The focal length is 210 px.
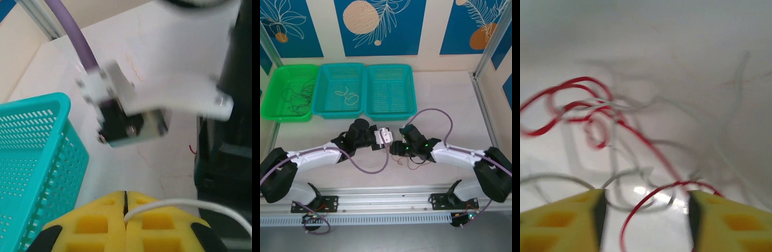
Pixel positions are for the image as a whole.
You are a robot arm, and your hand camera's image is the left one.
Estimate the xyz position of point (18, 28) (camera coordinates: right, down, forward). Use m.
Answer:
(-0.330, -0.299, 0.623)

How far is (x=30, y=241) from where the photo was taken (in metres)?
0.193

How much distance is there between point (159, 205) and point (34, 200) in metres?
0.146

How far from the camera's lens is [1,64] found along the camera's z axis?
1.868ft

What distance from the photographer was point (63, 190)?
9.82 inches

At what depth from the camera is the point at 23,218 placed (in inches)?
6.84

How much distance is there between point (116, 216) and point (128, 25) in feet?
1.634

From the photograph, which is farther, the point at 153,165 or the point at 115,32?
the point at 115,32

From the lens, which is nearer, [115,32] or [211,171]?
[211,171]

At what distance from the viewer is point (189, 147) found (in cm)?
25.3

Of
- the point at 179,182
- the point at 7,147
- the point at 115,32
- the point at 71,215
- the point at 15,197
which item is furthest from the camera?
the point at 115,32

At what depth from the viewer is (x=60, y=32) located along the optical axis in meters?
0.719

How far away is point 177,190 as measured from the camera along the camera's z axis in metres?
0.232

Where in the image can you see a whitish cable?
(203, 203)

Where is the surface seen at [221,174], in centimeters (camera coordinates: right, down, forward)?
(4.2, 2.1, 9.1)

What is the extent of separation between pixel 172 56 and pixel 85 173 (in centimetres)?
24.3

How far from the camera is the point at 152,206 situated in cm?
7.4

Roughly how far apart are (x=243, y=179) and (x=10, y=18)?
731 millimetres
